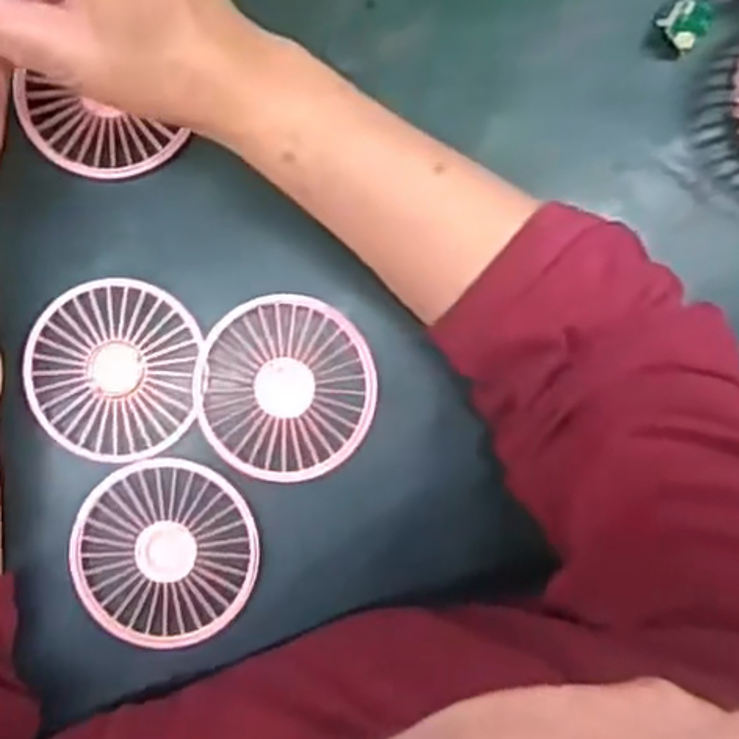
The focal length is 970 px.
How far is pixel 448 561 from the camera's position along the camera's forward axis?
0.492 m

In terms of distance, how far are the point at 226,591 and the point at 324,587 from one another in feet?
0.163

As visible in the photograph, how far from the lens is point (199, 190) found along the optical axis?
1.576 ft

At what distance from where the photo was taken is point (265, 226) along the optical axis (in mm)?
485

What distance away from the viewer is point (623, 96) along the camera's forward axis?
1.644ft

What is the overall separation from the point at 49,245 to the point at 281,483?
0.165 metres

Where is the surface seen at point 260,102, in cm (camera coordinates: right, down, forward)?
(-4.3, -10.4, 37.7)

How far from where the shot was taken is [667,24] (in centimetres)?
50.0

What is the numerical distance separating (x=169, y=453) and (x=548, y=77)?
0.864 feet

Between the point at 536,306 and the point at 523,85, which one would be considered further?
the point at 523,85

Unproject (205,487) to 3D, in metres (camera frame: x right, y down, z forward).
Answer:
(-0.080, 0.058, 0.468)

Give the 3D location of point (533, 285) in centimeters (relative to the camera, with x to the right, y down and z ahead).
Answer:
(6.7, -3.4, 40.9)

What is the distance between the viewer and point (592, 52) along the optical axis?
496mm

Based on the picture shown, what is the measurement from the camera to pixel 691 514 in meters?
0.309

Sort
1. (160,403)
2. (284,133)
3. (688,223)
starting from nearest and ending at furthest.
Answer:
(284,133)
(160,403)
(688,223)

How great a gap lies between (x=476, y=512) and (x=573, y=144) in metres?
0.190

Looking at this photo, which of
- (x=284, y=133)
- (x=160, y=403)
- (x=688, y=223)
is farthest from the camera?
(x=688, y=223)

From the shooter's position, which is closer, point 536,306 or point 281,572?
point 536,306

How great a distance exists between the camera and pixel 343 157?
39.4 cm

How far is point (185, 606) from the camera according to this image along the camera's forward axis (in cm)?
46.7

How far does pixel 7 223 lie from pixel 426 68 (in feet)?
0.731

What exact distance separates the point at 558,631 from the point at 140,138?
0.297 m

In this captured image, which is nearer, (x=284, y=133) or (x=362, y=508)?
(x=284, y=133)
